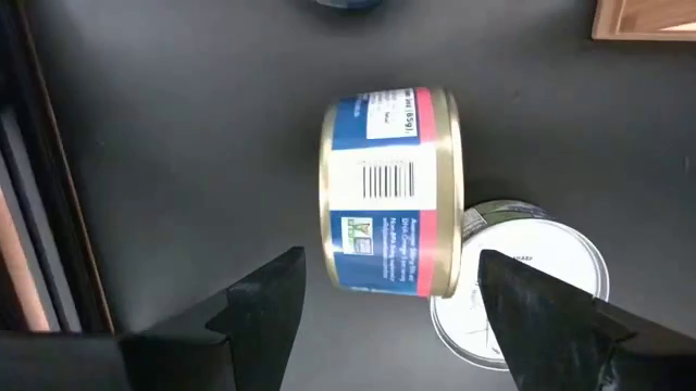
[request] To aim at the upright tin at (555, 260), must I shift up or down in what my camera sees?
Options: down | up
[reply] down
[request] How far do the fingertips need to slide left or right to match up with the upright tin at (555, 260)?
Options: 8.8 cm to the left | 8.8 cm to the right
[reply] 8.8 cm to the right
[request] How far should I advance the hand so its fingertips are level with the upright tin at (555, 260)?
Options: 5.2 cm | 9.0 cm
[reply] 5.2 cm
